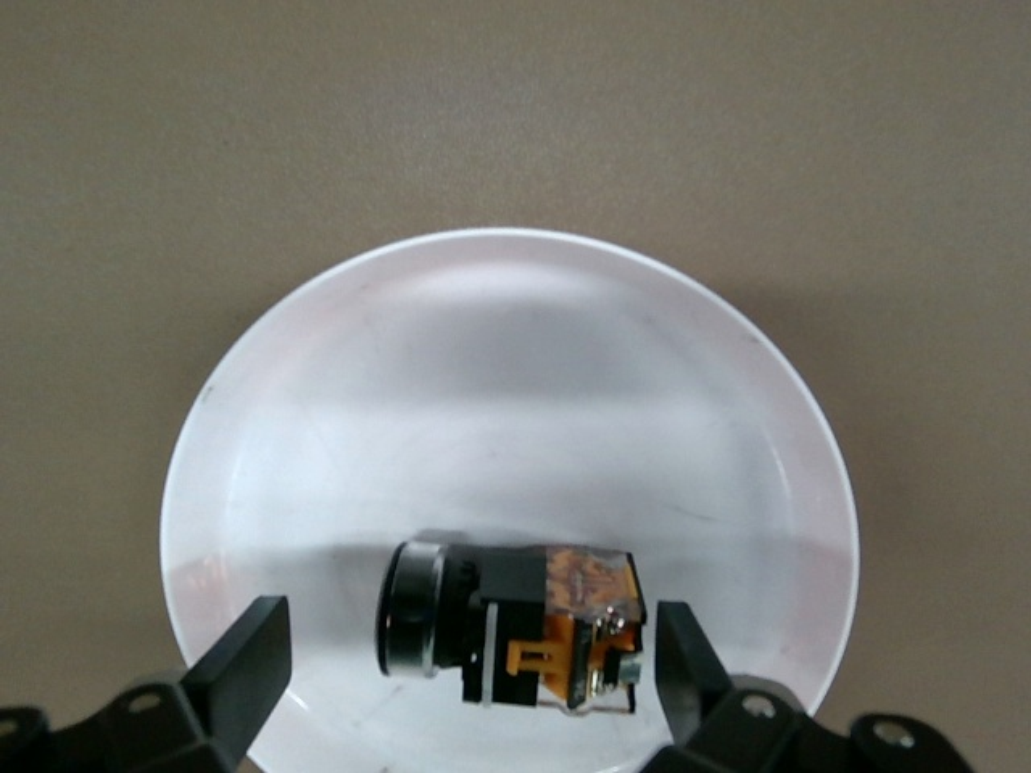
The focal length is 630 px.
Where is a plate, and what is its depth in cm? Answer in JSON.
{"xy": [485, 385], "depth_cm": 17.2}
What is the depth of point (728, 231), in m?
0.17
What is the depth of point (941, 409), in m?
0.17
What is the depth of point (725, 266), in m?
0.17
